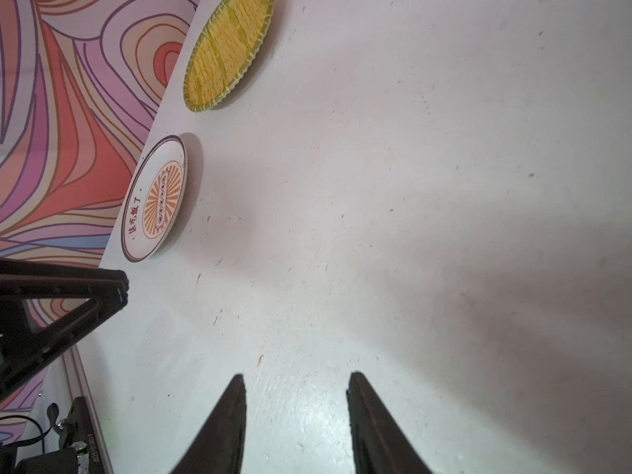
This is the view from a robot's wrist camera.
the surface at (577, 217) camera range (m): 0.133
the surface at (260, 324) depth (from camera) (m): 0.221
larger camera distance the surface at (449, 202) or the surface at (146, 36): surface at (146, 36)
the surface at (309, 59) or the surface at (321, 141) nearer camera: surface at (321, 141)
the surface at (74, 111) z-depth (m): 0.440
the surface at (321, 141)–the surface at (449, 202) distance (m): 0.117
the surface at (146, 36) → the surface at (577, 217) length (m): 0.680
